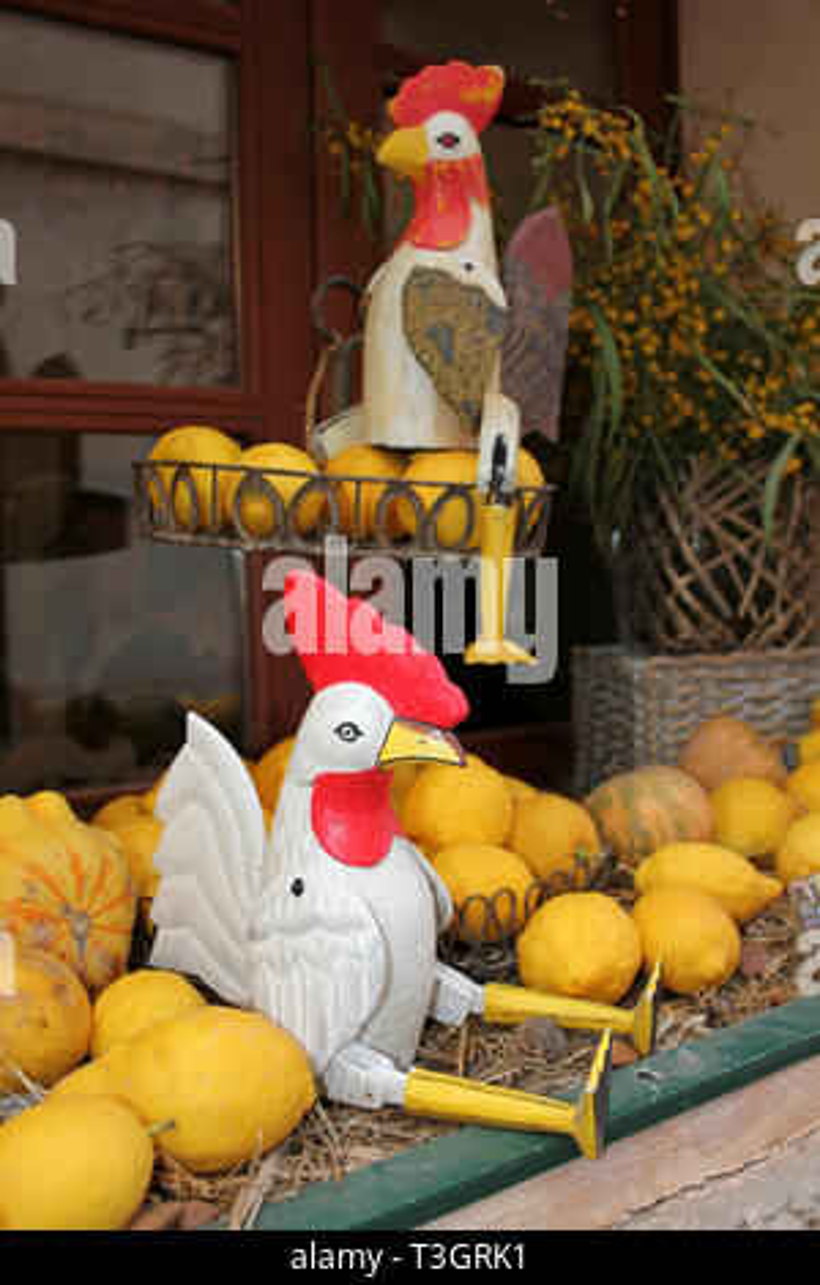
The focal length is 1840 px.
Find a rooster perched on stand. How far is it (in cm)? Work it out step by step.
Position in the image: (463, 321)
Edges: (446, 64), (479, 660)
Size in the image = √((479 − 446)² + (660 − 64)²) = 597 px
Physical size ≈ 33.8 cm
Distance from the camera = focal length × physical size ÷ size in the image = 1840 × 33.8 ÷ 597 = 104.2 cm
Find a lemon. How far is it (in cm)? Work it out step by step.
Position in the image: (214, 1084)
Edges: (116, 1070), (312, 1100)
Size in the image = √((312 − 116)² + (1100 − 1070)²) = 198 px
Physical size ≈ 8.8 cm
Distance from the camera = focal length × physical size ÷ size in the image = 1840 × 8.8 ÷ 198 = 81.8 cm
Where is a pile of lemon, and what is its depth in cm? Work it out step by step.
Position in the image: (315, 498)
Edges: (159, 477), (542, 485)
Size in the image = √((542 − 159)² + (485 − 477)²) = 383 px
Physical size ≈ 20.6 cm
Distance from the camera = focal length × physical size ÷ size in the image = 1840 × 20.6 ÷ 383 = 99.0 cm
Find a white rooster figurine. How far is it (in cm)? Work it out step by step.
Position in the image: (348, 884)
Edges: (288, 583), (457, 1119)
Size in the image = √((457 − 288)² + (1119 − 583)²) = 562 px
Physical size ≈ 26.6 cm
Distance from the camera = focal length × physical size ÷ size in the image = 1840 × 26.6 ÷ 562 = 87.1 cm
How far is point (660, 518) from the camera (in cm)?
143.1
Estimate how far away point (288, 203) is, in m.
1.365
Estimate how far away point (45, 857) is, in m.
0.955
